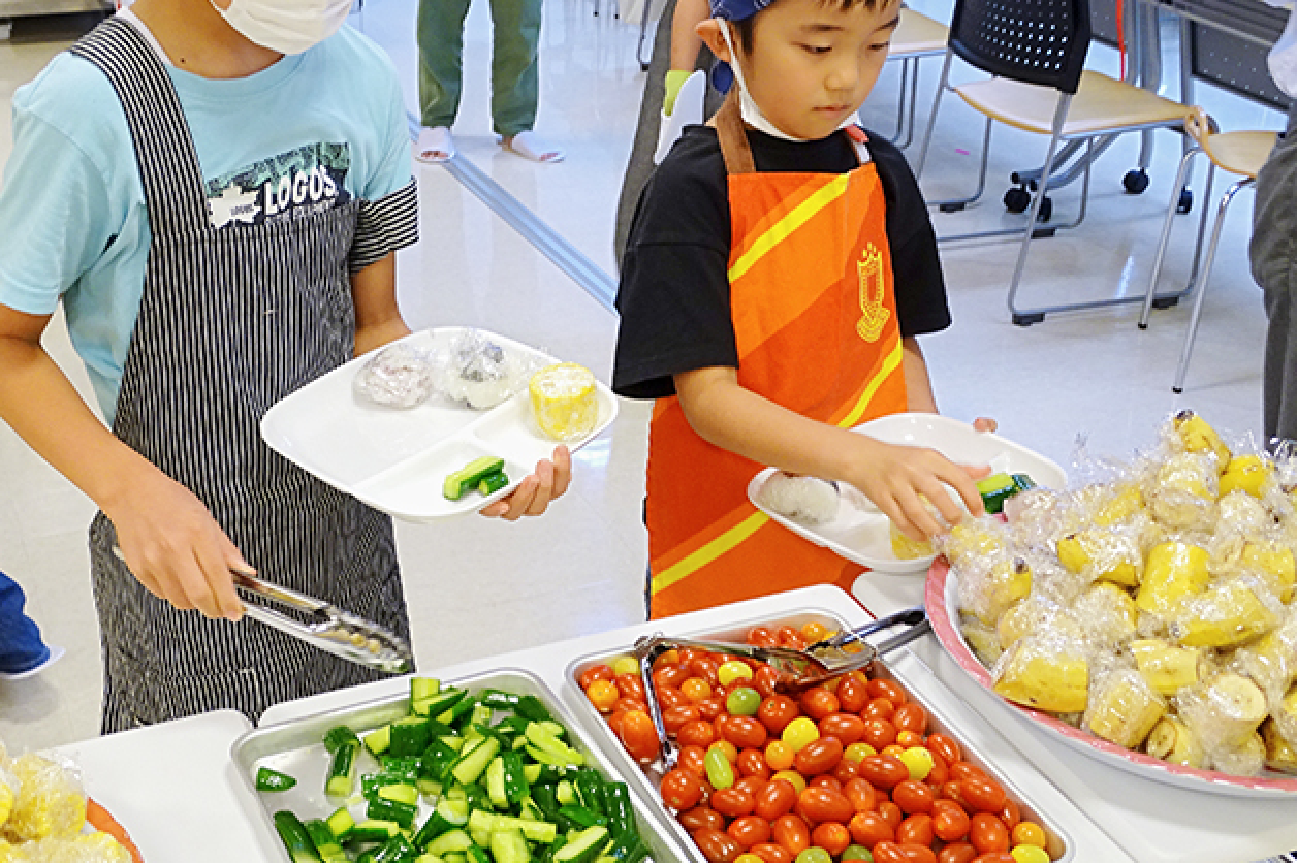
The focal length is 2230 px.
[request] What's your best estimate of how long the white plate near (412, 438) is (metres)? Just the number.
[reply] 0.27
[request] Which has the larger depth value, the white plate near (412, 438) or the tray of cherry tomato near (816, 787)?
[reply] white plate
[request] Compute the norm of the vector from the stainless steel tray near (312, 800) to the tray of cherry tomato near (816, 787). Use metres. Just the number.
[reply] 0.33
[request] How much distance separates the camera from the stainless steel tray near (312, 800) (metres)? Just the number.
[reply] 1.47
